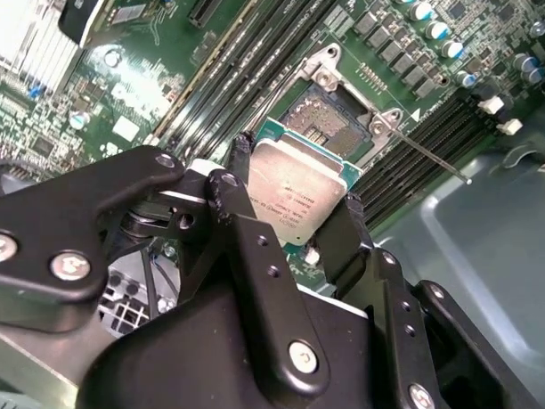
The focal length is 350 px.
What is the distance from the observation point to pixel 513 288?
0.172m

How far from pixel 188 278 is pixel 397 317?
5.8cm

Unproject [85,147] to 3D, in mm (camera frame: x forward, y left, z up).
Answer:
(226, 121, 37)

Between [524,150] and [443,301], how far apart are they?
15.1 cm

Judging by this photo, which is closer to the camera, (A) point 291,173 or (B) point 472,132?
(A) point 291,173

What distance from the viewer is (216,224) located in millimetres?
98

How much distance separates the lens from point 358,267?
0.125m

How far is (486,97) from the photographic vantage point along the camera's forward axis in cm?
19.5

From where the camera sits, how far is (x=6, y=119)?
0.215 m

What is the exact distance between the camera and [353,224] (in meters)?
0.136

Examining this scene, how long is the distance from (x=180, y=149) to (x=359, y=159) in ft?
0.380

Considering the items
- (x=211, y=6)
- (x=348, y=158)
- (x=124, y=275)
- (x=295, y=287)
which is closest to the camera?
(x=295, y=287)

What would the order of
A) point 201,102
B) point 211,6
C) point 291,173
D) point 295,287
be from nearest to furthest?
1. point 295,287
2. point 291,173
3. point 211,6
4. point 201,102

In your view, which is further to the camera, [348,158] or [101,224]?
[348,158]

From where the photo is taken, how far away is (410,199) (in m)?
0.249

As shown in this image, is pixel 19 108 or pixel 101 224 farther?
pixel 19 108

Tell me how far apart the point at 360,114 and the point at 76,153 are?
0.604 feet

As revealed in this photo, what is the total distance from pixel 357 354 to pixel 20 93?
234 millimetres

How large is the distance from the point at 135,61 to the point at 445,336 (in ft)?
0.658

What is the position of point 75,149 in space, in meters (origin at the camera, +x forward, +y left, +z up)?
(0.226, 0.129, 0.036)

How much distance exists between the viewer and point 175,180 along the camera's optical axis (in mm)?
104

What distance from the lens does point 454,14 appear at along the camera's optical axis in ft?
0.621

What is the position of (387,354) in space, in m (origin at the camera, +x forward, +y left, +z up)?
(0.077, -0.025, -0.033)
